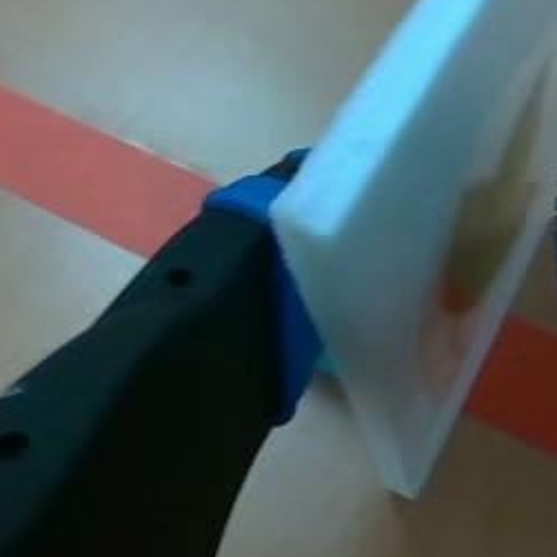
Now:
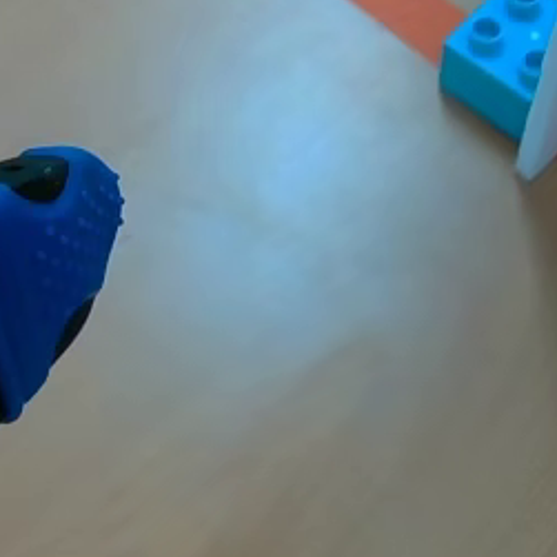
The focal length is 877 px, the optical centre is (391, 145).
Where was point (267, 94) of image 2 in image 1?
hidden
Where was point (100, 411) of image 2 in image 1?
out of view
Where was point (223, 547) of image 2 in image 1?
out of view
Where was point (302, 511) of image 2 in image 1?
out of view
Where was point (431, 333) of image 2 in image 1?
out of view
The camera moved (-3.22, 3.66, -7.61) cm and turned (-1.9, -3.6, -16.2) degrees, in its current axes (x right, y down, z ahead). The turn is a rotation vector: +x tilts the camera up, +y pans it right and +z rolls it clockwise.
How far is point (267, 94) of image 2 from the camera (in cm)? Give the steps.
Same point in image 1: hidden, so can't triangulate
Estimated depth: about 22.3 cm
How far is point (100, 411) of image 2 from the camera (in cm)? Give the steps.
Same point in image 1: out of view, so can't triangulate
Estimated depth: about 18.6 cm
